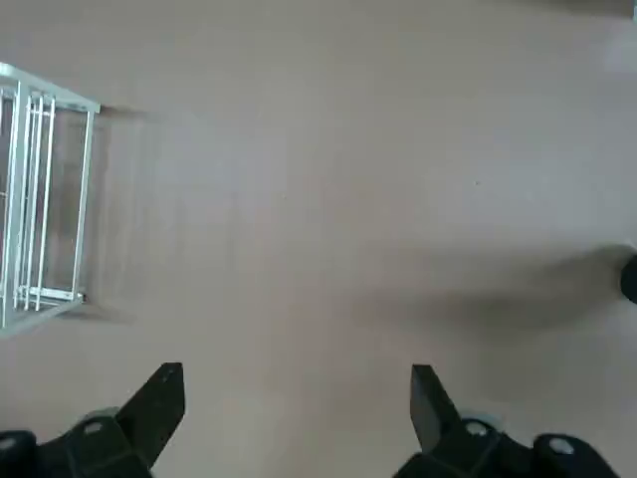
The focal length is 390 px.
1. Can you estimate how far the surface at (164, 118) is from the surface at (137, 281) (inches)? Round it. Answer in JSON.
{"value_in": 10}
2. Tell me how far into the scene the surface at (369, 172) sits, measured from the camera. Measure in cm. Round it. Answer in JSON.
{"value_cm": 60}
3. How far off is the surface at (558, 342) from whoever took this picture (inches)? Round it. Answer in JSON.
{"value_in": 25}
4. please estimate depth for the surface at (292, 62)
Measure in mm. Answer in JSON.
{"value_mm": 585}
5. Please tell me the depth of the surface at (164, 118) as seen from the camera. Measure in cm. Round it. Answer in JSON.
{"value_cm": 59}
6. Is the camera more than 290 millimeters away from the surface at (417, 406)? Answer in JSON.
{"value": false}
